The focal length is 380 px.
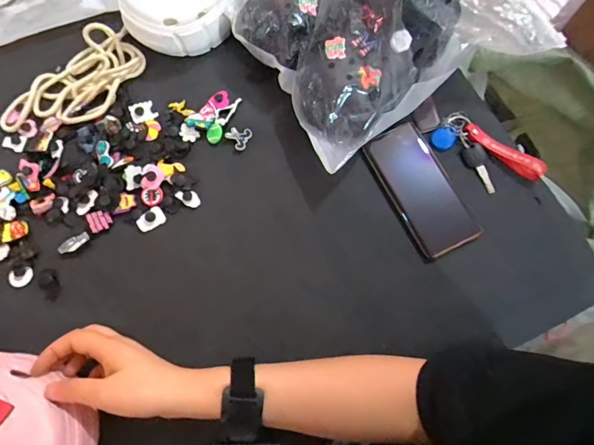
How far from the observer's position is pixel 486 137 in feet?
1.531

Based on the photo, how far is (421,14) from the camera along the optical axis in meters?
0.397

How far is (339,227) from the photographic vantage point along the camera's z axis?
449mm

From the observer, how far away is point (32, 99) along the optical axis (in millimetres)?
480

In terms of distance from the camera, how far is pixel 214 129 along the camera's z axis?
464mm

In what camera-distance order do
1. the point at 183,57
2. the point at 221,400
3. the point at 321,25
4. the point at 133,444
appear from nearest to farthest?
the point at 221,400 < the point at 133,444 < the point at 321,25 < the point at 183,57

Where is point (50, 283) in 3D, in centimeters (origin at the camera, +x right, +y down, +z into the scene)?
(-27.0, 6.7, 41.7)

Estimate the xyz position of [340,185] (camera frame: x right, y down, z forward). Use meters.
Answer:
(0.052, -0.044, 0.458)

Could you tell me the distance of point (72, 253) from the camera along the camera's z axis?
42.4cm

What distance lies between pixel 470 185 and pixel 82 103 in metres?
0.486

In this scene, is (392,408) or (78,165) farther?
(78,165)

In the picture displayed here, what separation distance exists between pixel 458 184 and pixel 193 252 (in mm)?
322

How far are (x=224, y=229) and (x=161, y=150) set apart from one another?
12.6cm

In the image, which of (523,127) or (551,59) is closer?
(551,59)

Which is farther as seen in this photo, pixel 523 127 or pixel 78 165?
pixel 523 127

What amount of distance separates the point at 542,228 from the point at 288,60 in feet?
1.173

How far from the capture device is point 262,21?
0.435 metres

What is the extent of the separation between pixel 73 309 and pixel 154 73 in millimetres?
310

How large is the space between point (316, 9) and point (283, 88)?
0.309 feet

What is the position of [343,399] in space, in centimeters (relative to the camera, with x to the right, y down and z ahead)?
(4.1, 15.6, 33.3)

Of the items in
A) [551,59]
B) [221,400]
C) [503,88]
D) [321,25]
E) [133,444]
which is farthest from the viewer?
[503,88]

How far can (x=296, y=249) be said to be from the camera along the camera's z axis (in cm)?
44.1

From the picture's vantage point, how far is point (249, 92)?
49.2cm
